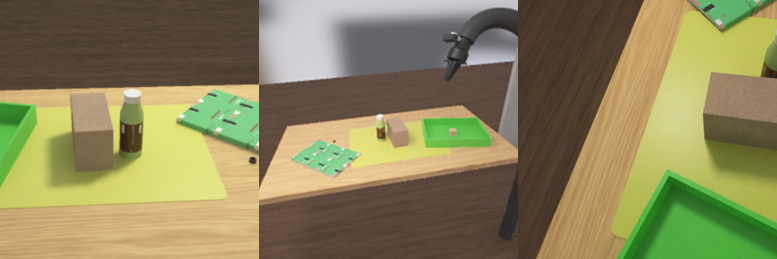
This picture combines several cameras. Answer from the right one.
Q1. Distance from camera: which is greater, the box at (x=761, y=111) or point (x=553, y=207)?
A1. Point (x=553, y=207) is the farther one.

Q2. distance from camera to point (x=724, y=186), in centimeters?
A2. 42 cm.

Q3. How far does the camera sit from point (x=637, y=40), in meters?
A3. It's roughly 0.57 m from the lens.

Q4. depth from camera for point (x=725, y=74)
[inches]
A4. 16 in, roughly.

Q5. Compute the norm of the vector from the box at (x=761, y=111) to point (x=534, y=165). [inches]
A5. Roughly 53 in in a straight line.

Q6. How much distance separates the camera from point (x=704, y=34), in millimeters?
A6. I'd estimate 541 mm.

